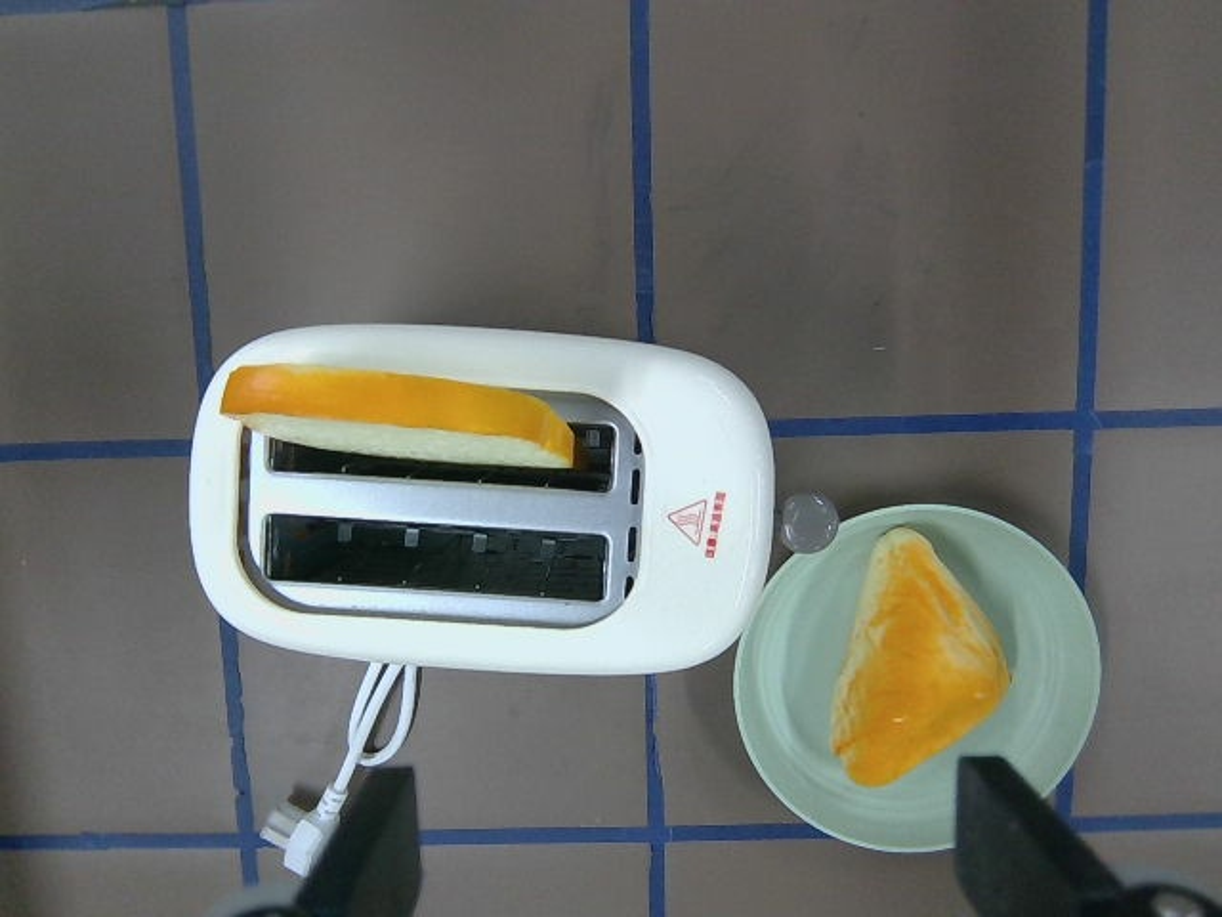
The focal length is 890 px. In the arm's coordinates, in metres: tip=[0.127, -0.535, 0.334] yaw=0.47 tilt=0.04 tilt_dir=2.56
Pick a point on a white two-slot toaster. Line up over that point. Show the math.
White two-slot toaster: pixel (621, 564)
Where the gripper would land: (657, 577)
Gap right in the picture ~ -0.013 m
Gap up in the picture ~ 0.003 m
Picture right, in the arm's axes = (cos(yaw), sin(yaw)) = (cos(0.47), sin(0.47)) = (0.892, 0.453)
Picture up, in the arm's axes = (-sin(yaw), cos(yaw)) = (-0.453, 0.892)
Move = gap right * picture right + gap up * picture up = -0.013 * (0.892, 0.453) + 0.003 * (-0.453, 0.892) = (-0.013, -0.003) m
New position = tip + move = (0.127, -0.535) + (-0.013, -0.003) = (0.114, -0.538) m
Length of the move = sqrt((-0.013)**2 + (-0.003)**2) = 0.013 m
Lined up to begin with (within 0.02 m)? 0.013 < 0.02, so yes
